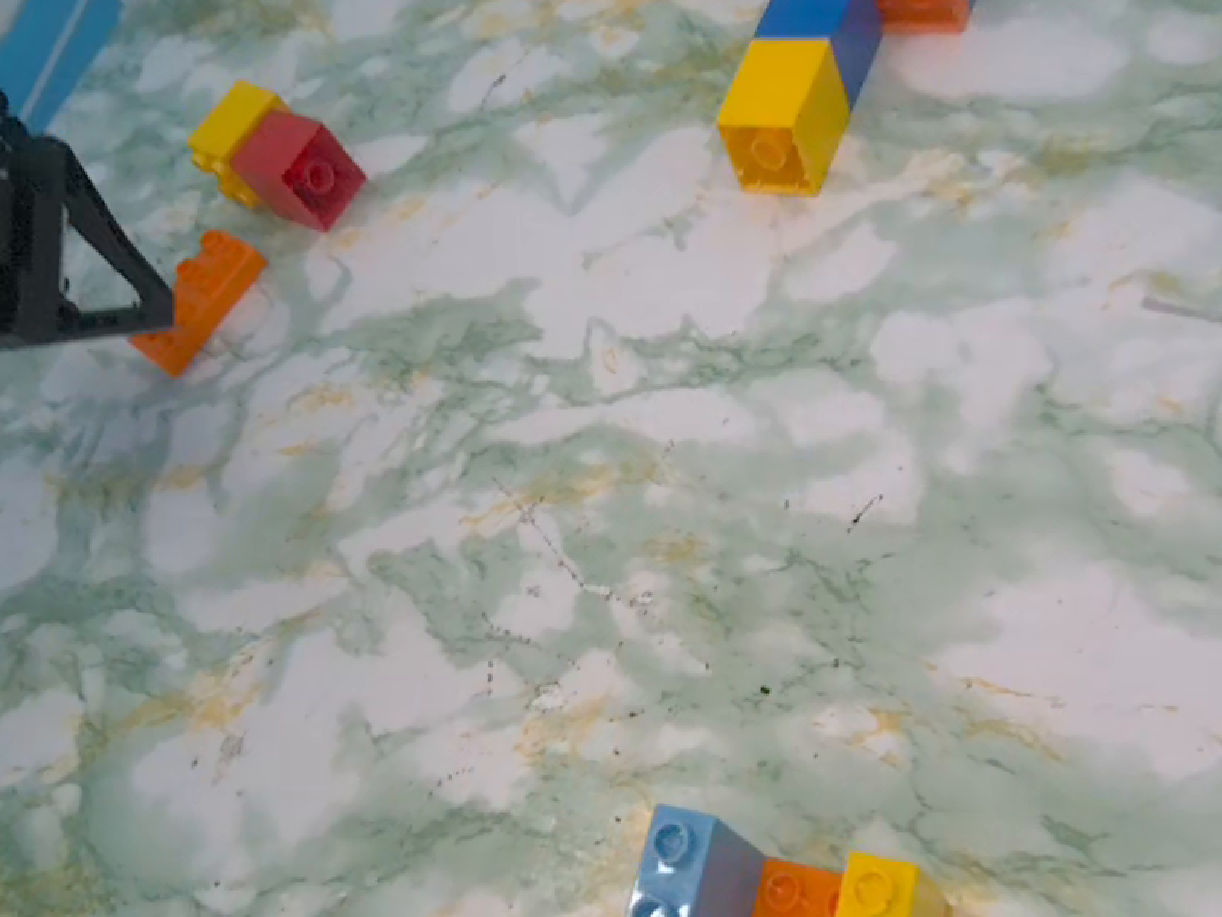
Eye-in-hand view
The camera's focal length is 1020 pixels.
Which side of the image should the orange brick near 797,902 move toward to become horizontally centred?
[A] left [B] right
[A] left
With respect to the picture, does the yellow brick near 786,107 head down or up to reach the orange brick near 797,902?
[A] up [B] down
[B] down
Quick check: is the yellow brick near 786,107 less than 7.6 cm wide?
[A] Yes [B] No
[A] Yes
